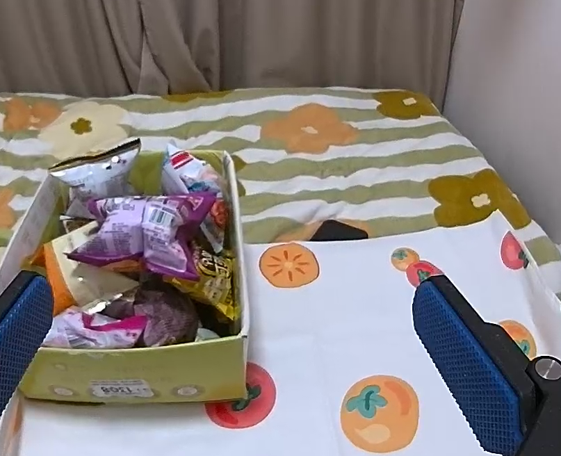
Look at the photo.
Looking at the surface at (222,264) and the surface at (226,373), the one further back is the surface at (222,264).
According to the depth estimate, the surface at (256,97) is 1.430 meters from the camera.
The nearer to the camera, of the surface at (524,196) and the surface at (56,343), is the surface at (56,343).
